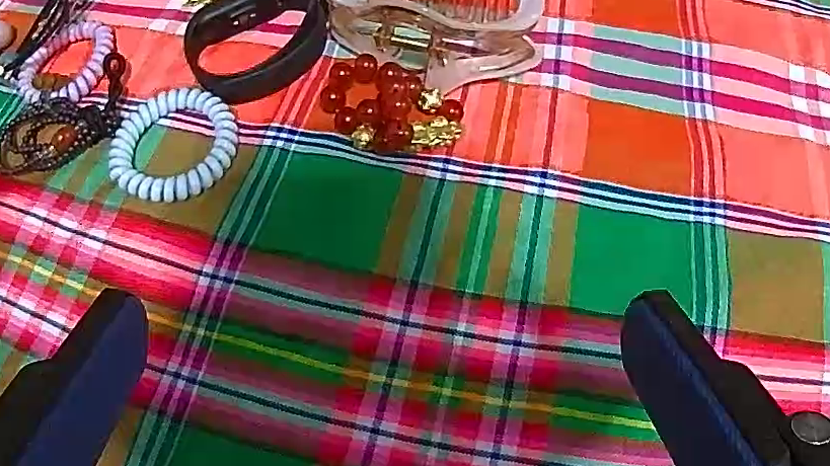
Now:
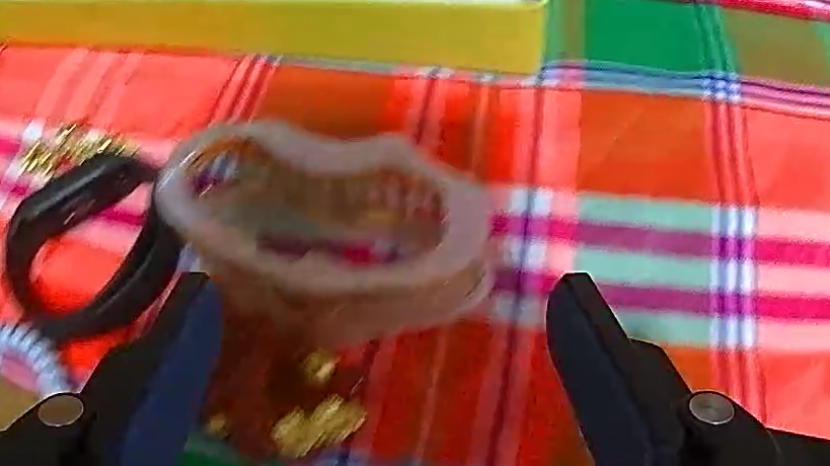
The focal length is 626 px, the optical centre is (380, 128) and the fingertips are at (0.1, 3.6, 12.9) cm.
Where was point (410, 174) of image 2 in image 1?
out of view
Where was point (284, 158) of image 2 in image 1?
out of view
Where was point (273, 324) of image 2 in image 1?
[402, 69]
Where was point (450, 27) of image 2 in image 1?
out of view
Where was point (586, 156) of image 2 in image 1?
[597, 5]
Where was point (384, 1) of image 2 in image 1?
out of view
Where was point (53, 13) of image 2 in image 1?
out of view
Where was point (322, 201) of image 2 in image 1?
out of view
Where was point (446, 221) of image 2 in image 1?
[520, 5]
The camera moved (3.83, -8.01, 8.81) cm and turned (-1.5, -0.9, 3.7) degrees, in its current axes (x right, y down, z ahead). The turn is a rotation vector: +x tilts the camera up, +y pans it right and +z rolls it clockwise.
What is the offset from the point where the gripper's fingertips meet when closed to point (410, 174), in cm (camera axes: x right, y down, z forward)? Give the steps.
Same point in image 1: out of view, so can't triangulate
Depth ~ 15.2 cm
Right of the camera = (x - centre x) * depth / focal length = (410 - 380) * 15.2 / 626 = 0.7 cm
Down from the camera = (y - centre y) * depth / focal length = (174 - 128) * 15.2 / 626 = 1.1 cm
From the fingertips = (right, down, depth) - fingertips = (0.7, 1.1, 15.2) - (0.1, 3.6, 12.9) = (0.6, -2.5, 2.3) cm
Between the fingers? no
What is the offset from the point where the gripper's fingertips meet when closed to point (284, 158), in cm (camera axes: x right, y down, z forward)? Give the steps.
Same point in image 1: out of view, so can't triangulate
Depth ~ 16.3 cm
Right of the camera = (x - centre x) * depth / focal length = (284 - 380) * 16.3 / 626 = -2.5 cm
Down from the camera = (y - centre y) * depth / focal length = (158 - 128) * 16.3 / 626 = 0.8 cm
From the fingertips = (right, down, depth) - fingertips = (-2.5, 0.8, 16.3) - (0.1, 3.6, 12.9) = (-2.6, -2.8, 3.4) cm
Between the fingers? no
